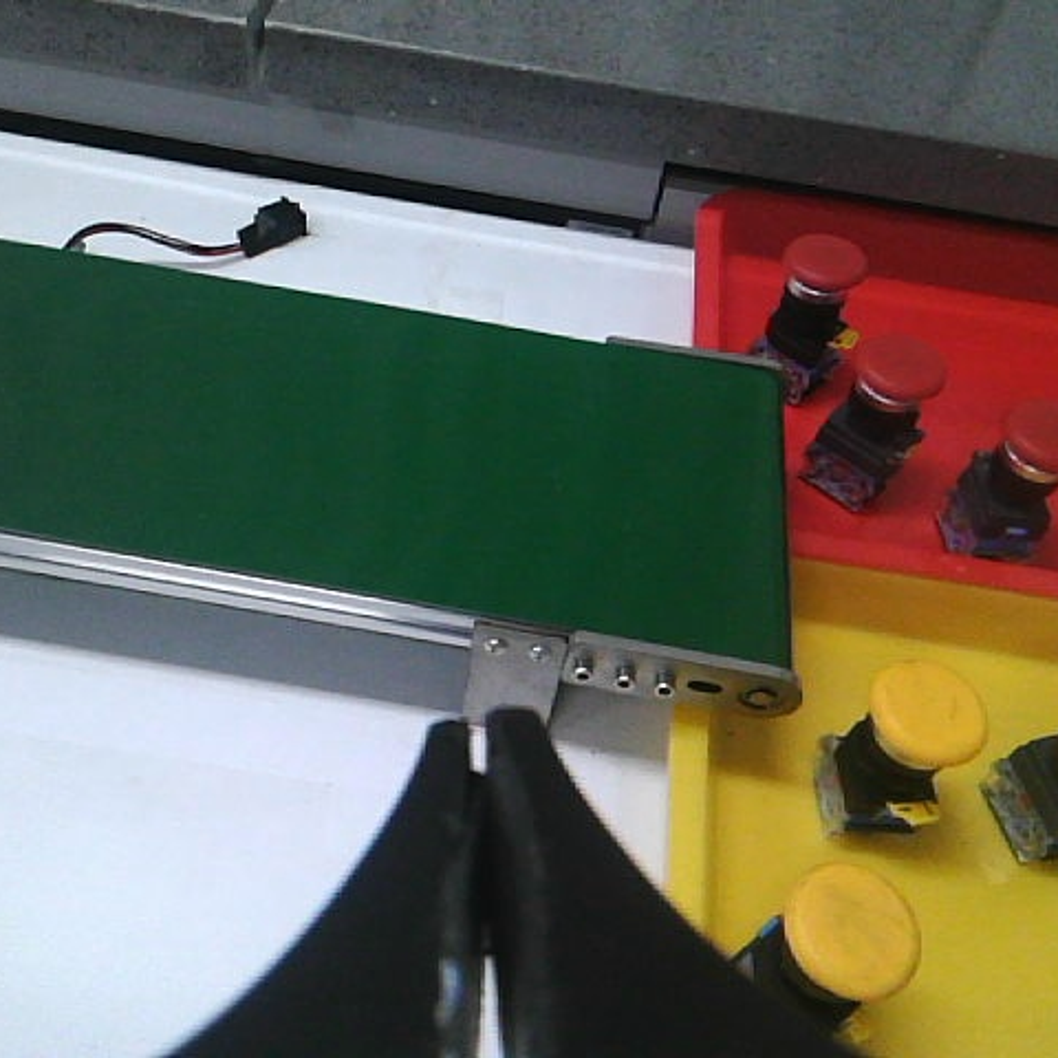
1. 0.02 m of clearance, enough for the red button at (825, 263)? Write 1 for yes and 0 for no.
0
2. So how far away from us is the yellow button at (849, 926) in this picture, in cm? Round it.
31 cm, roughly.
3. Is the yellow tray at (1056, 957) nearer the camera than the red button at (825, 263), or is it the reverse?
That's the yellow tray.
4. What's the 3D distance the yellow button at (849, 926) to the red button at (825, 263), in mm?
I get 301 mm.
